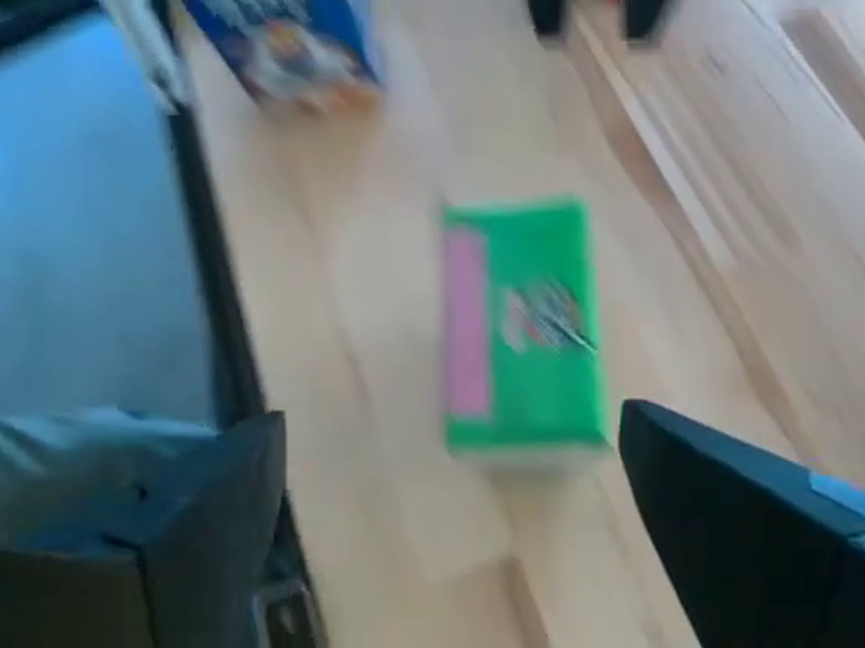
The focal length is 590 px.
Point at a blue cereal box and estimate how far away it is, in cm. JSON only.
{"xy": [294, 44], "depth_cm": 29.4}
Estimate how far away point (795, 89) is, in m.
0.286
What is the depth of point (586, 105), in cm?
30.9
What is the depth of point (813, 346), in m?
0.252
